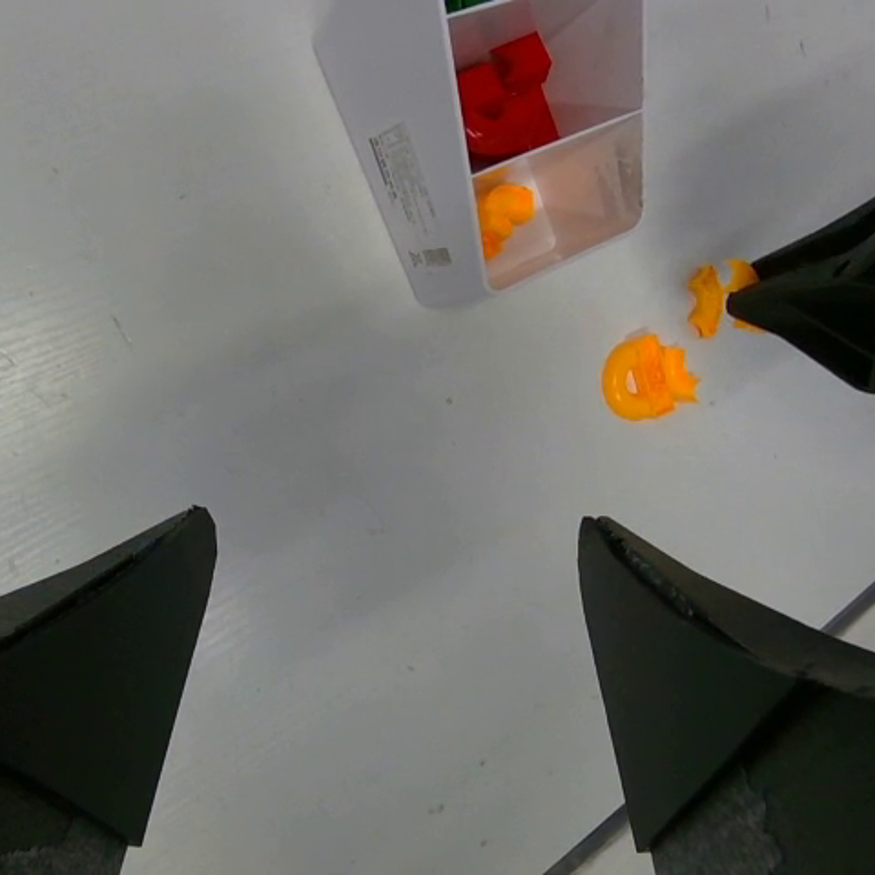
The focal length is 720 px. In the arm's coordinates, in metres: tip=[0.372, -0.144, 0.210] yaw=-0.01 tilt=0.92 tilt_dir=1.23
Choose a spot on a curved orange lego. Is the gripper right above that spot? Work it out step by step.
Curved orange lego: at (646, 372)
Where the gripper would land: (243, 467)
Error right in the picture ≈ 0.231 m
Error up in the picture ≈ 0.054 m
Picture right, in the arm's axes = (cos(yaw), sin(yaw)) = (cos(-0.01), sin(-0.01)) = (1.000, -0.010)
Picture up, in the arm's axes = (-sin(yaw), cos(yaw)) = (0.010, 1.000)
Move = error right · picture right + error up · picture up = 0.231 · (1.000, -0.010) + 0.054 · (0.010, 1.000) = (0.232, 0.052) m
New position = tip + move = (0.372, -0.144) + (0.232, 0.052) = (0.604, -0.092) m
Distance to move = √(0.232² + 0.052²) = 0.238 m
Lined up (within 0.02 m)? 0.238 ≥ 0.02, so no
